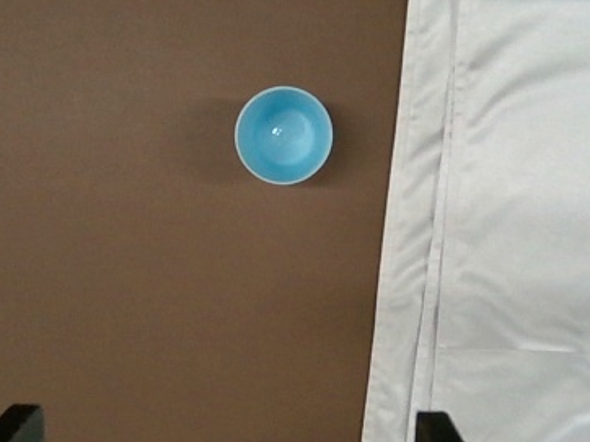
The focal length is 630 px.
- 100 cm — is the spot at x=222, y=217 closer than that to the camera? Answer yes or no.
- Yes
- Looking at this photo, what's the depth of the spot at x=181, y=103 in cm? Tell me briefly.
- 57.4 cm from the camera.
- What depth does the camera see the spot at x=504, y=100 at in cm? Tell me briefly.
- The depth is 57.0 cm.
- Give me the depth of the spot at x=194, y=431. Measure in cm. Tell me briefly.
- Maybe 60.7 cm.
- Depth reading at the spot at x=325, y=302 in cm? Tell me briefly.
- Looks like 59.3 cm.
